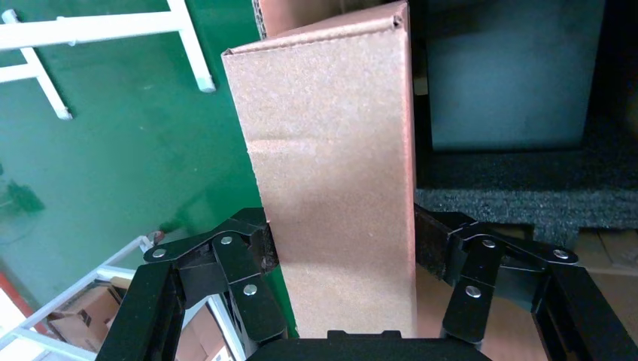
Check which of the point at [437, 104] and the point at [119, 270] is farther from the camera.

point at [119, 270]

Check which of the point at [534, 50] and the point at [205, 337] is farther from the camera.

point at [205, 337]

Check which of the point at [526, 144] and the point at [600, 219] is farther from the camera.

point at [526, 144]

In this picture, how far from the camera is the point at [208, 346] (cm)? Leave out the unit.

123.5

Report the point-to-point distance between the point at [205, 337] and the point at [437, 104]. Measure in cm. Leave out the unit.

122.3

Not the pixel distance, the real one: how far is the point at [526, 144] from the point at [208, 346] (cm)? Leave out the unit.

127.0

